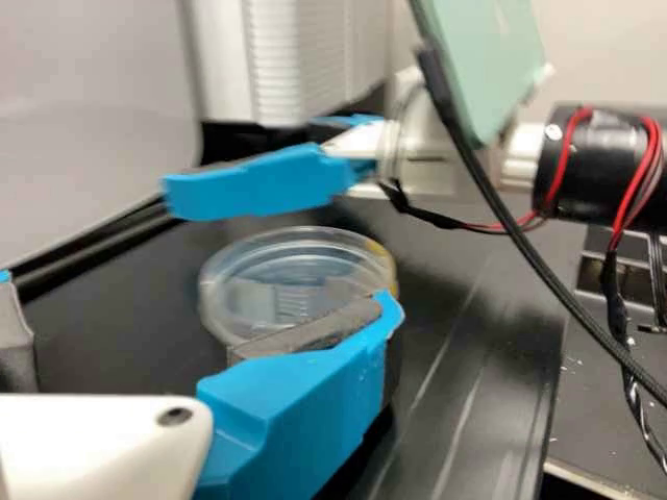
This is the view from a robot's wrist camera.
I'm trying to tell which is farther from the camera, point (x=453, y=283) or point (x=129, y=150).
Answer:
point (x=129, y=150)
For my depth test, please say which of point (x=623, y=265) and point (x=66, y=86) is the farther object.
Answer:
point (x=623, y=265)
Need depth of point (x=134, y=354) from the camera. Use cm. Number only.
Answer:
20.8
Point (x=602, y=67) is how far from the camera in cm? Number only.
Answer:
58.2
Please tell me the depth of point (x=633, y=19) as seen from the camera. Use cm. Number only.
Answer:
54.3
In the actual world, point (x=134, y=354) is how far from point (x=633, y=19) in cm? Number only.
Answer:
63.3
